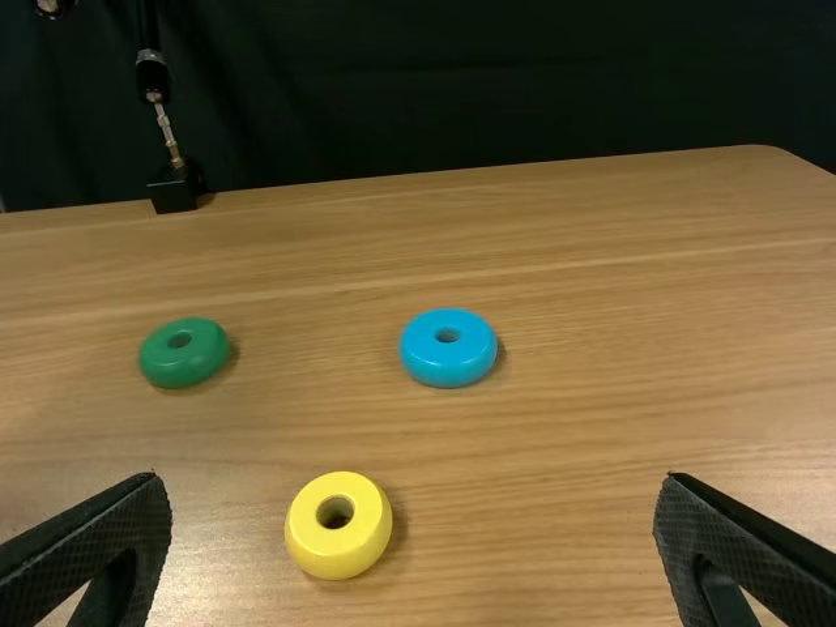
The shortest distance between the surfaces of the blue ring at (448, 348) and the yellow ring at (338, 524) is 8.2 cm.
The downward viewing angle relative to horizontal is 37 deg.
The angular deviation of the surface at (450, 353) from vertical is 85 deg.
